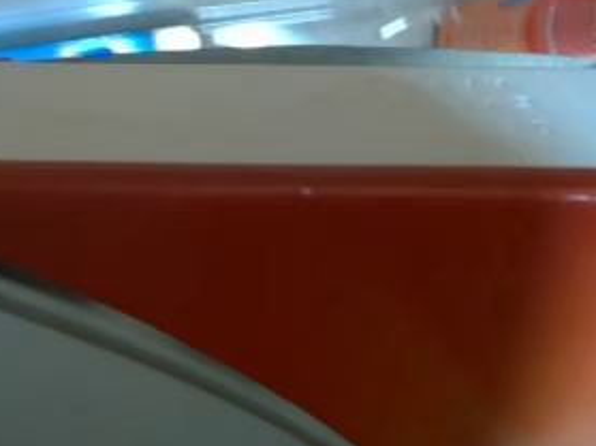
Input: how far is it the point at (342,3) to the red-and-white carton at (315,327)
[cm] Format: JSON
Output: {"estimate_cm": 22.7}
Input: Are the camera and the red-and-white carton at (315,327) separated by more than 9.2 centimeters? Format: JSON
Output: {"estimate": false}
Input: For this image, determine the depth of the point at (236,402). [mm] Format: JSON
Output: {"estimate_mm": 52}
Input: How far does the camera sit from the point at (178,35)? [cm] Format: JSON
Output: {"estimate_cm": 24.9}
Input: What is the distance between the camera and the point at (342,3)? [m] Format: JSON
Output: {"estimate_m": 0.258}
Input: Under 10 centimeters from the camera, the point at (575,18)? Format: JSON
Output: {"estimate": false}
